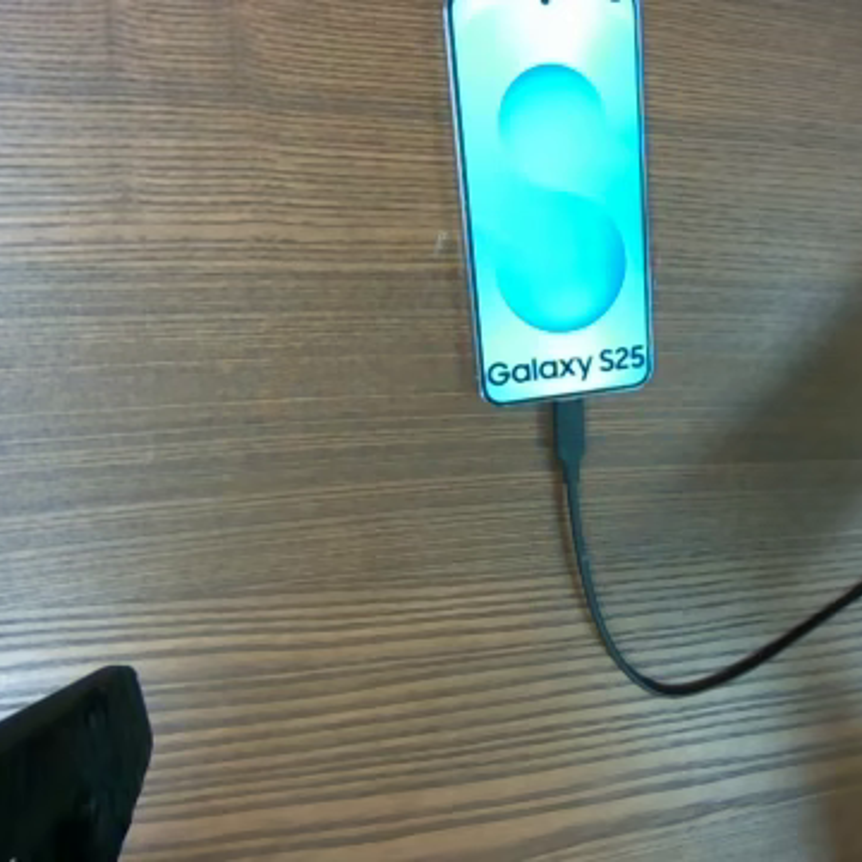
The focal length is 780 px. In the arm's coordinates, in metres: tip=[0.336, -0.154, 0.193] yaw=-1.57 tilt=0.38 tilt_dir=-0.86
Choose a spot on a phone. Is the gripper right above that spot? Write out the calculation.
Phone: pixel (542, 51)
Where the gripper would land: (366, 410)
Gap right in the image ≈ 0.063 m
Gap up in the image ≈ 0.127 m
Image right, in the arm's axes = (cos(yaw), sin(yaw)) = (cos(-1.57), sin(-1.57)) = (0.001, -1.000)
Image up, in the arm's axes = (-sin(yaw), cos(yaw)) = (1.000, 0.001)
Move = gap right × image right + gap up × image up = 0.063 × (0.001, -1.000) + 0.127 × (1.000, 0.001) = (0.127, -0.063) m
Goal = tip + move = (0.336, -0.154) + (0.127, -0.063) = (0.463, -0.217) m
Length of the move = √(0.127² + (-0.063)²) = 0.142 m
Lined up (within 0.02 m)? 0.142 ≥ 0.02, so no
